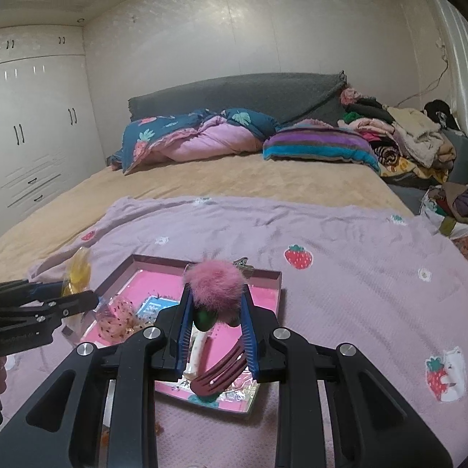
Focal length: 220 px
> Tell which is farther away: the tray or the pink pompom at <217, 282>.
the tray
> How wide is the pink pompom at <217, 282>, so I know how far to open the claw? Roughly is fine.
approx. 3 cm
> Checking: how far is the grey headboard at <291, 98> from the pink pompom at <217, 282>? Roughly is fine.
approx. 200 cm
